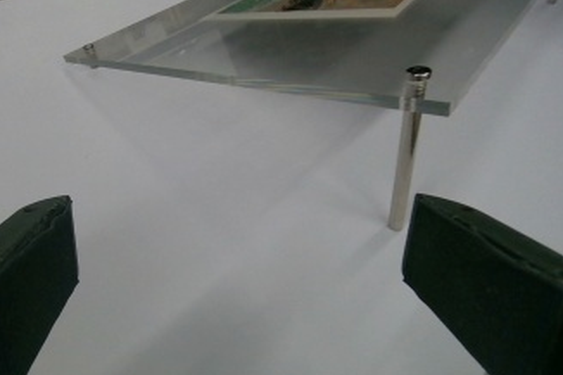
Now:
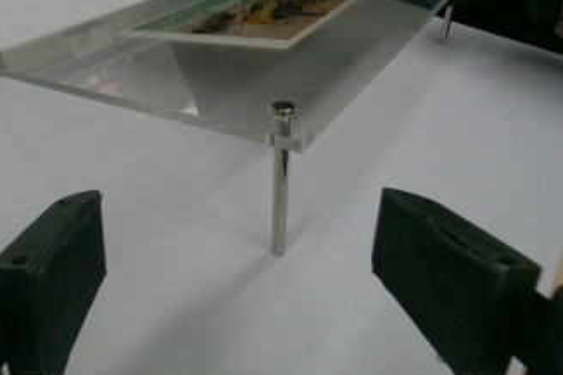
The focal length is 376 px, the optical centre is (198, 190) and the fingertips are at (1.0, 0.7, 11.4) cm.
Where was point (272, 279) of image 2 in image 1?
[389, 256]
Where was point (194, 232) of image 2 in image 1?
[304, 208]
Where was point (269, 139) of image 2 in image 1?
[403, 104]
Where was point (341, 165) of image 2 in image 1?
[454, 137]
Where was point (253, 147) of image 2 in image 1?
[355, 122]
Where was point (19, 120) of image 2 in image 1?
[118, 107]
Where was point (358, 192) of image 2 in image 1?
[477, 165]
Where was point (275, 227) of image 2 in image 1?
[395, 200]
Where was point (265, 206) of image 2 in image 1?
[375, 181]
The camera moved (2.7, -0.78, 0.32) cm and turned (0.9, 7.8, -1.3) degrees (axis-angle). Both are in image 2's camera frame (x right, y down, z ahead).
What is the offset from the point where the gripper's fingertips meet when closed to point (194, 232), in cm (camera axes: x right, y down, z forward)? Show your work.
Same point in image 1: (304, 208)
Lens distortion: small
Without the rotation = (304, 208) rotated by (-0.9, -7.8, 1.3) degrees = (250, 215)
Disparity in x = 250 − 194 = 56 px
Pixels from centre = 250 − 198 = 52 px
Depth = (focal length × move right − pixels from centre × move ahead) / disparity = (376 × 2.7 − 52 × 0.32) / 56 = (1015.2 − 16.64) / 56 = 998.56 / 56 = 17.8 cm
Right of the camera = (x − centre x) × depth / focal length = (194 − 198) × 17.8 / 376 = -0.2 cm
Down from the camera = (y − centre y) × depth / focal length = (232 − 190) × 17.8 / 376 = 2.0 cm
From the fingertips = (right, down, depth) − fingertips = (-0.2, 2.0, 17.8) − (1.0, 0.7, 11.4) = (-1.2, 1.3, 6.4) cm
Between the fingers? no
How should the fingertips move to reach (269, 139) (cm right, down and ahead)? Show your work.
Same point in image 1: (403, 104)
Lens distortion: small
Without the rotation = (403, 104) rotated by (-0.9, -7.8, 1.3) degrees = (342, 119)
Disparity in x = 342 − 269 = 73 px
Pixels from centre = 342 − 198 = 144 px
Depth = (focal length × move right − pixels from centre × move ahead) / disparity = (376 × 2.7 − 144 × 0.32) / 73 = (1015.2 − 46.08) / 73 = 969.12 / 73 = 13.3 cm
Right of the camera = (x − centre x) × depth / focal length = (269 − 198) × 13.3 / 376 = 2.5 cm
Down from the camera = (y − centre y) × depth / focal length = (139 − 190) × 13.3 / 376 = -1.8 cm
From the fingertips = (right, down, depth) − fingertips = (2.5, -1.8, 13.3) − (1.0, 0.7, 11.4) = (1.5, -2.5, 1.9) cm
Between the fingers? no
